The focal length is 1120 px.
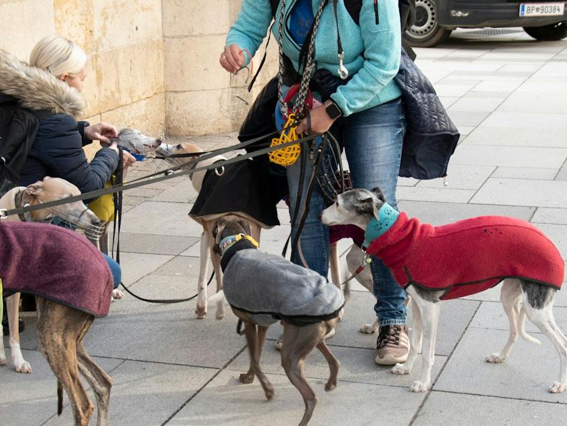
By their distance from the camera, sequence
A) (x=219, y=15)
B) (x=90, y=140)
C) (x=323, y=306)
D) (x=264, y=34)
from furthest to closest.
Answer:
(x=219, y=15) > (x=90, y=140) > (x=264, y=34) > (x=323, y=306)

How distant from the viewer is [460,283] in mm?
4876

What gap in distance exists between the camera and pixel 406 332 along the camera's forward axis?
5510mm

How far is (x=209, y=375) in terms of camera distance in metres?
5.24

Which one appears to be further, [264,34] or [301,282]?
[264,34]

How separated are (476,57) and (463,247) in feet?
37.5

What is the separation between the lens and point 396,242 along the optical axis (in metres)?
4.91

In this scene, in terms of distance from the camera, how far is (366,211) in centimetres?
496

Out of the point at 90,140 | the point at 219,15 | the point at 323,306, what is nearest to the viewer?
the point at 323,306

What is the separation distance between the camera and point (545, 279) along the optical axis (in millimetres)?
4792

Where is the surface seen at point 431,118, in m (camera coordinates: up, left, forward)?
(0.44, -0.69, 5.29)

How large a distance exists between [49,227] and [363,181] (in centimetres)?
166

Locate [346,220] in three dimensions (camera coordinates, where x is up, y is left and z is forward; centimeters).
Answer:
(-3, -28, 504)

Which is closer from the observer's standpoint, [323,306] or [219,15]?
[323,306]

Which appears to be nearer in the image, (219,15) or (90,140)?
(90,140)

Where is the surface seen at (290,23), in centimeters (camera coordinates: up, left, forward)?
(85, -3, 512)

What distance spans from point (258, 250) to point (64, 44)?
2027 mm

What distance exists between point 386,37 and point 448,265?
103cm

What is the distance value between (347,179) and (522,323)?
42.0 inches

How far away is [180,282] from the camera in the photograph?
6.69 meters

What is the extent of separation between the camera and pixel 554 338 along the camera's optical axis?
489cm

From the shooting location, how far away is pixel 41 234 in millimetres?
4168

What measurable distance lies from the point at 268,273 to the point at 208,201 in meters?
1.14
